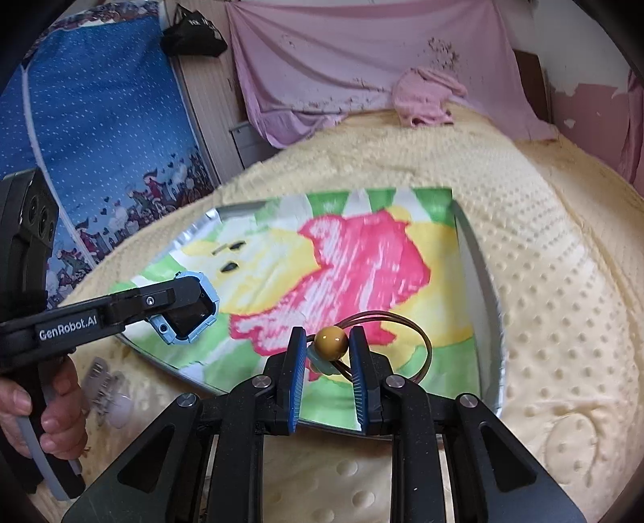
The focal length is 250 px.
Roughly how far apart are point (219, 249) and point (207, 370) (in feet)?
0.609

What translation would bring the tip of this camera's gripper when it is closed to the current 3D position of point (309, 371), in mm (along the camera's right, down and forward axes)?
(-11, 30, 26)

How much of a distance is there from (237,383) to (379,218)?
0.723ft

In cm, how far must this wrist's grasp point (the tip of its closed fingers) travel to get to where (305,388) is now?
4.4

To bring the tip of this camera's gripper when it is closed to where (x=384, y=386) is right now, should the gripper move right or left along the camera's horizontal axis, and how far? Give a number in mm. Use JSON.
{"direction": "right", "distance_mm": 19}

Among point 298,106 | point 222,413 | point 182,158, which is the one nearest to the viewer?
point 222,413

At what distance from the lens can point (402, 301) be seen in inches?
7.48

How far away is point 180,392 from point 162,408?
22 millimetres

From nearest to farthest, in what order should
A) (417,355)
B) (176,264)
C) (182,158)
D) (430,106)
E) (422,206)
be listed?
(417,355) → (422,206) → (176,264) → (430,106) → (182,158)

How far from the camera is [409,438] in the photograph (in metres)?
0.052

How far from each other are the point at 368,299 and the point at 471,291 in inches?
3.34

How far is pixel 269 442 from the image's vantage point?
0.122 metres

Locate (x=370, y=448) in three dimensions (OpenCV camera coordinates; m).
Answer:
(0.025, 0.096, 0.107)

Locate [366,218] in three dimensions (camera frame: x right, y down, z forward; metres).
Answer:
(0.049, -0.061, 0.279)

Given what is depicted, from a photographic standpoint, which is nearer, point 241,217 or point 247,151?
point 241,217

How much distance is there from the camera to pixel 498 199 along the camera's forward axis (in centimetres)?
27.7

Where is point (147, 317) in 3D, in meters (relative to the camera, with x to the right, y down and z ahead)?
(-0.110, 0.029, 0.124)

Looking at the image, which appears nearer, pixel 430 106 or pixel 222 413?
pixel 222 413

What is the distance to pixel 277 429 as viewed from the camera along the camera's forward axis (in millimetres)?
65

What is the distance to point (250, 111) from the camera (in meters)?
1.117

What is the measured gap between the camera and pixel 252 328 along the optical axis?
0.195 m

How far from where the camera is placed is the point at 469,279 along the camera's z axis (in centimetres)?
17.8

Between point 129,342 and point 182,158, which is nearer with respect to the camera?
point 129,342

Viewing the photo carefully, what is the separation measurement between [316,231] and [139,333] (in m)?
0.232

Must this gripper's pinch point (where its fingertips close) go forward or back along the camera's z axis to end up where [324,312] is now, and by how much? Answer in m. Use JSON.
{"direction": "forward", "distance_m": 0.066}

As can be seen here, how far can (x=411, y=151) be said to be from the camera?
51.3 cm

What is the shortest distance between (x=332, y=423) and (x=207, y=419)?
87mm
